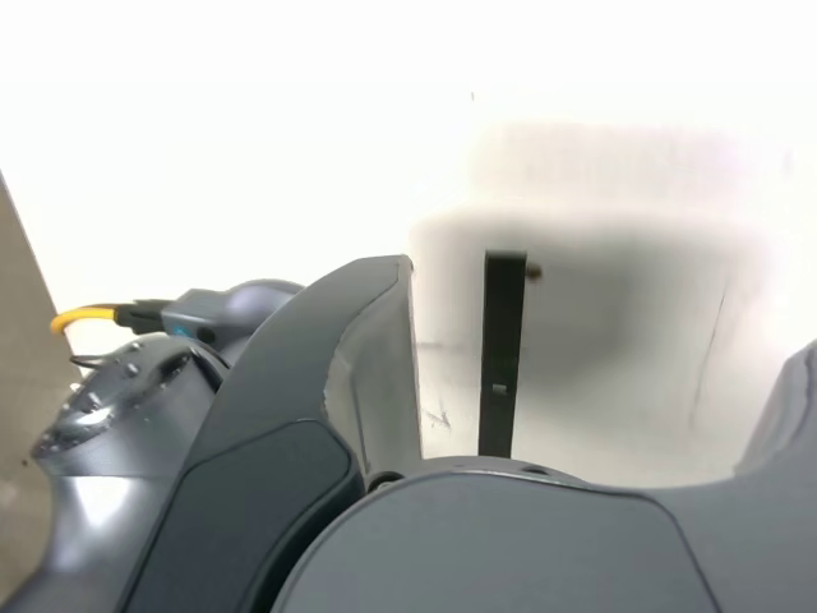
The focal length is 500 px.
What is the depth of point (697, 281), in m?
0.229
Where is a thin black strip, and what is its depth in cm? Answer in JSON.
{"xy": [503, 267], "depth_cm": 24.6}
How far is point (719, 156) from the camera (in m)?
0.203
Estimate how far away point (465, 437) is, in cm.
30.3
